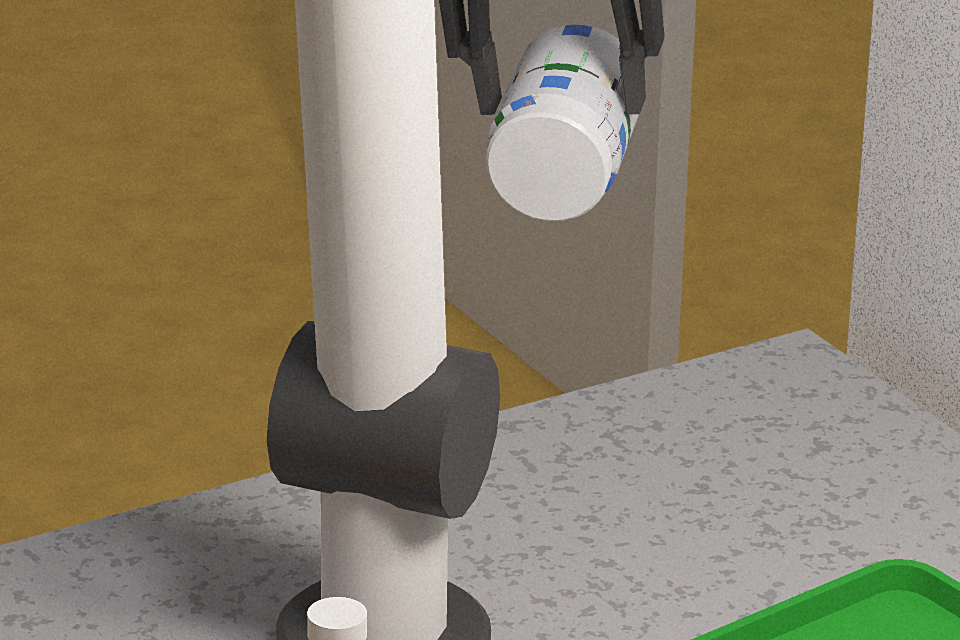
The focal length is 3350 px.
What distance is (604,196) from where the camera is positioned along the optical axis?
4062mm

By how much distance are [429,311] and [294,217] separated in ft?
9.530

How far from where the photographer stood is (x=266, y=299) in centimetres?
448.6

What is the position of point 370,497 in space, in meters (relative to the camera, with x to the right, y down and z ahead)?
(-0.061, 0.099, 1.872)

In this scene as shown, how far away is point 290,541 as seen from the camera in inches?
82.52

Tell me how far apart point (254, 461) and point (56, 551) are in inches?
79.39

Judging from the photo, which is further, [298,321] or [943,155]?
[298,321]

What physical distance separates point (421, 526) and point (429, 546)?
0.056ft

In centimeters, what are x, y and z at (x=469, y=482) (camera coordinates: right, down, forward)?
(-0.6, 9.1, 188.7)

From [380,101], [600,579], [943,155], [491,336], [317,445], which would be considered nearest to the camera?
[380,101]

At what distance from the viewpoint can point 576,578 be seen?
6.768ft

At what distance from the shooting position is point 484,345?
4379 mm

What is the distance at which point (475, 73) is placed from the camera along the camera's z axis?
2088 mm

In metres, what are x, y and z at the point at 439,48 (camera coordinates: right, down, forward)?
(-0.052, -0.352, 4.348)

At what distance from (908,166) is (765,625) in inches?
17.20

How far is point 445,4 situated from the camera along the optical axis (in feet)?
6.770

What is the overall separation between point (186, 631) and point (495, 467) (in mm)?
275

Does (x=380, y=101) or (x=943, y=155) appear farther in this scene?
(x=943, y=155)

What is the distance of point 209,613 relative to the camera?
2.020 m

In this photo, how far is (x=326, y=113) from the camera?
1746mm

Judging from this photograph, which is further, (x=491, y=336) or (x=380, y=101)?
(x=491, y=336)

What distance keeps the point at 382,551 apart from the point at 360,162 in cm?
25.0

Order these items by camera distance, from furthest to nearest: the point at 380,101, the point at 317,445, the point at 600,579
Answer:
the point at 600,579
the point at 317,445
the point at 380,101
